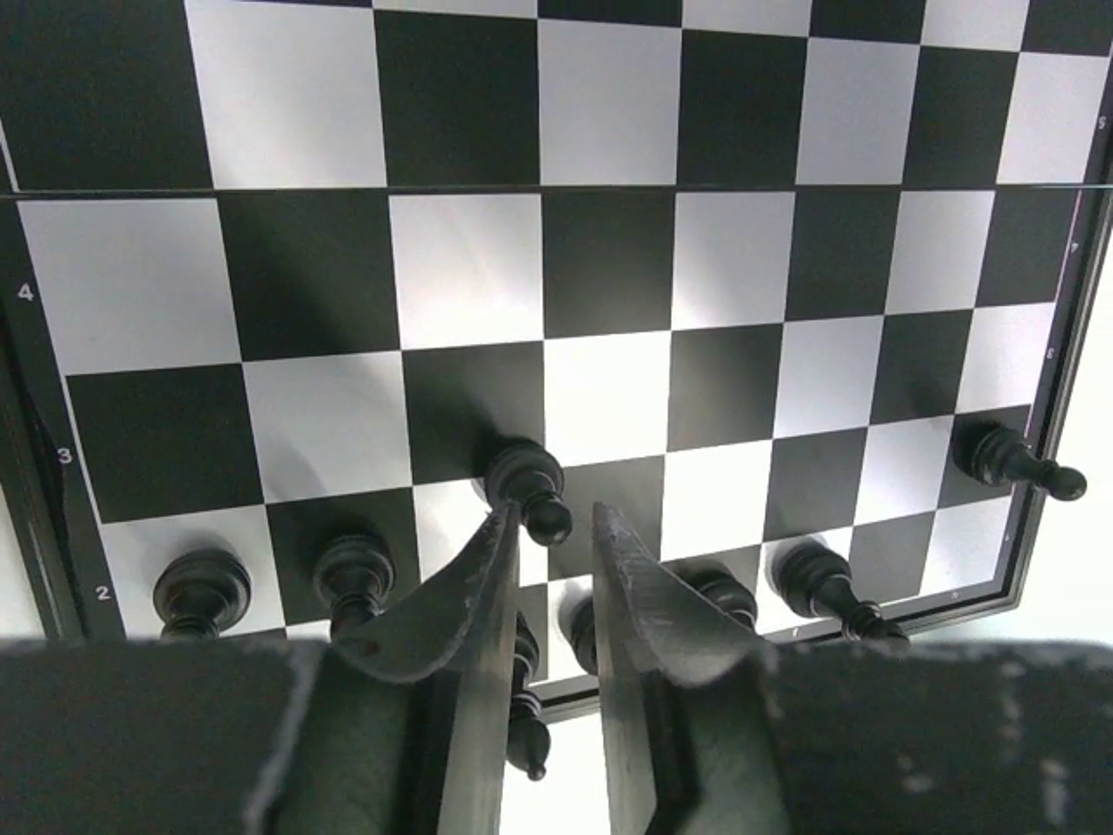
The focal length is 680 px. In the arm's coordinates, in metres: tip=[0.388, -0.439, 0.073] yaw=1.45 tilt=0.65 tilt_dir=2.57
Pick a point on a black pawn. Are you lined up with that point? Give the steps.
Black pawn: at (526, 489)
Where the gripper would land, going straight down: (530, 473)
Offset right in the picture ~ -0.001 m
Offset up in the picture ~ -0.004 m
Picture right, in the arm's axes = (cos(yaw), sin(yaw)) = (cos(1.45), sin(1.45)) = (0.121, 0.993)
Picture up, in the arm's axes = (-sin(yaw), cos(yaw)) = (-0.993, 0.121)
Move = offset right * picture right + offset up * picture up = -0.001 * (0.121, 0.993) + (-0.004) * (-0.993, 0.121) = (0.004, -0.001) m
Target = tip + move = (0.388, -0.439) + (0.004, -0.001) = (0.392, -0.440) m
Length of the move = sqrt(0.004**2 + (-0.001)**2) = 0.004 m
Lined up (within 0.02 m)? 0.004 < 0.02, so yes
